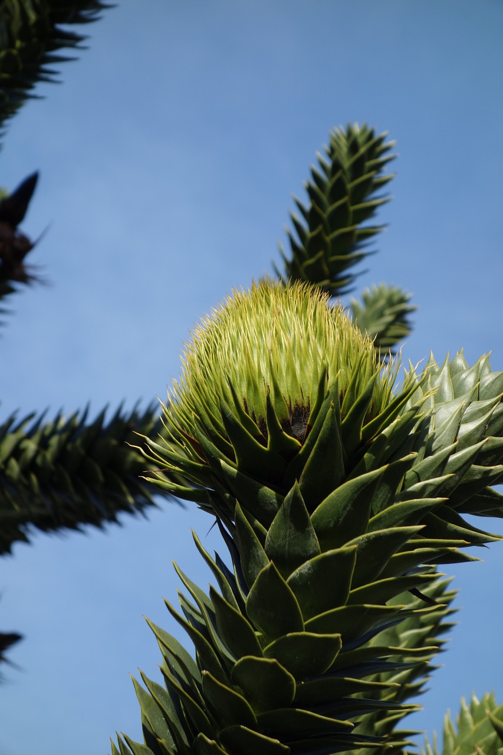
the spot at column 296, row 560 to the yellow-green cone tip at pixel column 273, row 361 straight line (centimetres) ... 12
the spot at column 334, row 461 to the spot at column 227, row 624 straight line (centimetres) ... 11
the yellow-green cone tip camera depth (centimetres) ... 63
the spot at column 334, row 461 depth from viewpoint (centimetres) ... 61
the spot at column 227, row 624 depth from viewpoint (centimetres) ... 59
